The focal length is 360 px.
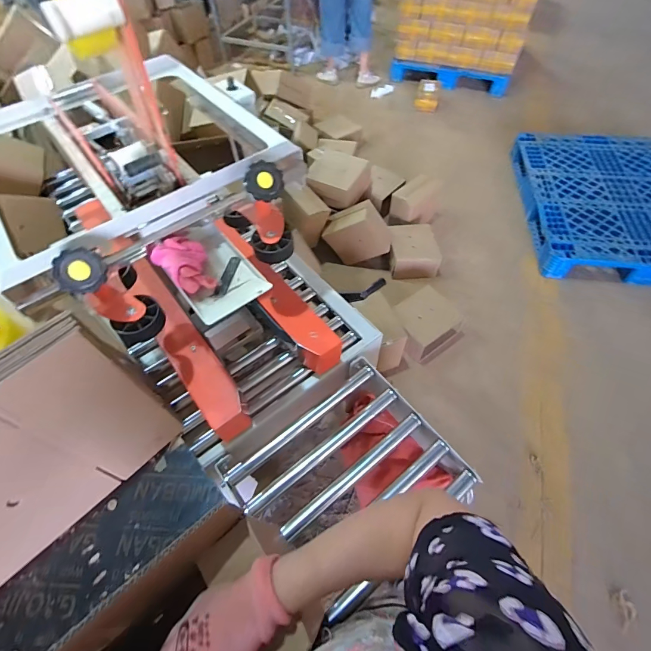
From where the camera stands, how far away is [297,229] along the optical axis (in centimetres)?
204.1

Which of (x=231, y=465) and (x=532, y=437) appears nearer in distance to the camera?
(x=231, y=465)

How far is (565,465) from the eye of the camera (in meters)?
2.01

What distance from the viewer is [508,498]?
6.189 ft

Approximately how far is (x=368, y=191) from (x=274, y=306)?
180.5cm

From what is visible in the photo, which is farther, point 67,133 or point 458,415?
point 458,415

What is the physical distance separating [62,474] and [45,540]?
0.14 meters

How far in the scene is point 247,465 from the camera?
771 millimetres

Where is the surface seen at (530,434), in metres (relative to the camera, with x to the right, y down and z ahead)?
(1.220, 0.650, 2.156)

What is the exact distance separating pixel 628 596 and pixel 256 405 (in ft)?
7.84

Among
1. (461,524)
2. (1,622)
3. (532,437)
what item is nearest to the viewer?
(461,524)

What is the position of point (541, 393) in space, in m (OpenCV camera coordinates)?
(1.339, 0.424, 2.256)

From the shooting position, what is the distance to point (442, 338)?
2.05 m

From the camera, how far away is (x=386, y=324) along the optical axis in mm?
1758

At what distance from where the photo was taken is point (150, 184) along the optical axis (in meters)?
0.70

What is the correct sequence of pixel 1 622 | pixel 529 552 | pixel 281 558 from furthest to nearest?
pixel 529 552
pixel 1 622
pixel 281 558

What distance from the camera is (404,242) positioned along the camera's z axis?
2.22 metres

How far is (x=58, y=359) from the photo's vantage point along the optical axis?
50.2cm

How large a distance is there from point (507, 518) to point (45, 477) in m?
2.01

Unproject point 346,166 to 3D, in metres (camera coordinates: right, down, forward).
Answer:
(0.124, -0.927, 2.119)

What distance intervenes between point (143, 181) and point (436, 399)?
6.024 ft

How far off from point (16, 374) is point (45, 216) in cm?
91.4

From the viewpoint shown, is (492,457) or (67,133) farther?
(492,457)
